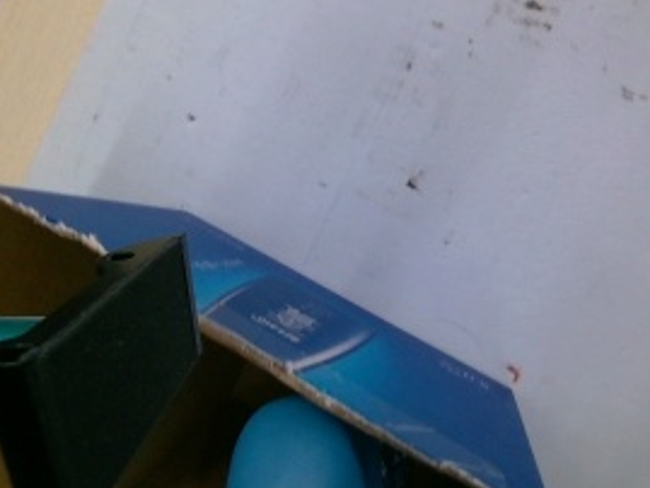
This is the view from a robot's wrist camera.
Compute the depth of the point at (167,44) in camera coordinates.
36.8 cm
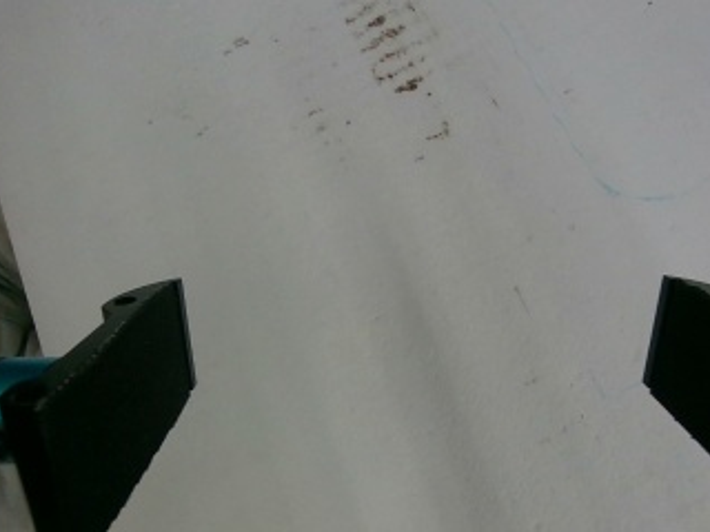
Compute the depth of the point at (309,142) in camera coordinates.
26.6 cm
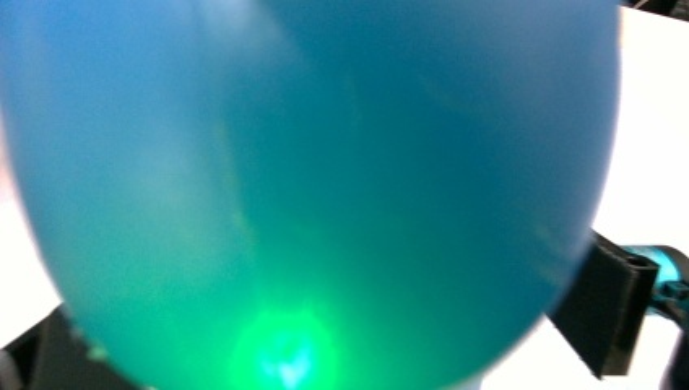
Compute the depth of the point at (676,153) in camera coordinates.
19.0 cm
